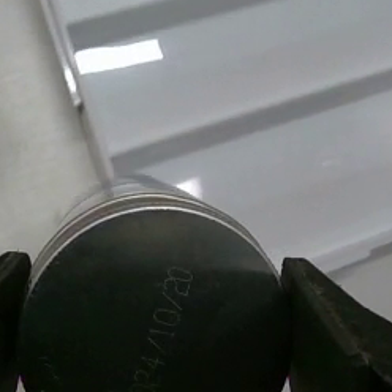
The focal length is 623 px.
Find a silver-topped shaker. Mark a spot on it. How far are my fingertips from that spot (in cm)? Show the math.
Where the fingertips would meet: pixel (155, 270), depth: about 14.9 cm
Silver-topped shaker: pixel (155, 369), depth: about 12.4 cm
Forward = object depth - fingertip depth = 12.4 - 14.9 = -2.5 cm
Right of the fingertips: about 0.1 cm
Down from the fingertips: about 1.7 cm
Total distance = sqrt(forward^2 + right^2 + down^2) = sqrt((-2.5)^2 + 0.1^2 + 1.7^2) = 3.0 cm
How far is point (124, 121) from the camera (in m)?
0.389
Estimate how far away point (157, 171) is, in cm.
39.1
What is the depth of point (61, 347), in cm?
12.2
